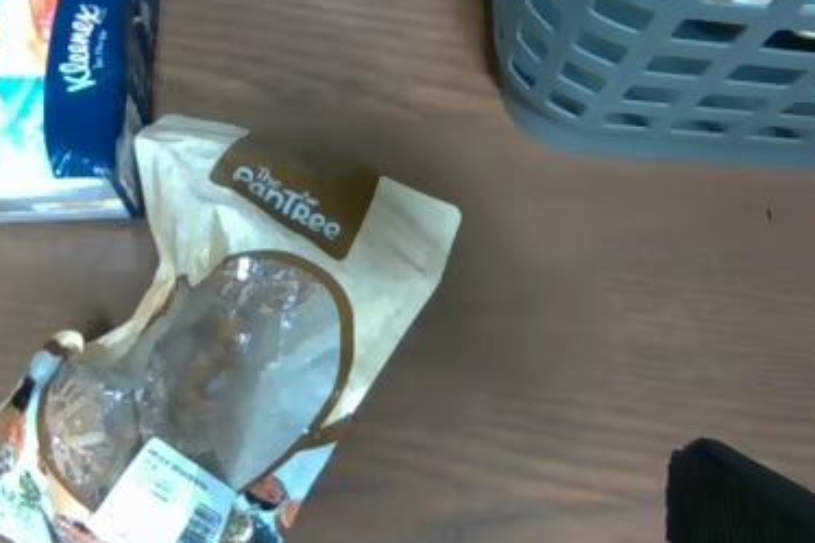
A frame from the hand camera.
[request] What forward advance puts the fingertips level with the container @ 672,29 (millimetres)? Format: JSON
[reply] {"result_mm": 197}
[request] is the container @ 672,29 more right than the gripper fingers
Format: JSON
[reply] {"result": true}
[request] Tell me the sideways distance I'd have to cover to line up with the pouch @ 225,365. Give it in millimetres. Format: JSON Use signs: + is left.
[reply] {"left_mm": 41}
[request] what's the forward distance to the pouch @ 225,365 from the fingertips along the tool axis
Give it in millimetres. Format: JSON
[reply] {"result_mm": 163}
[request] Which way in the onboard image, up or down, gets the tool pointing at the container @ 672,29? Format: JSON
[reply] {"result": "up"}
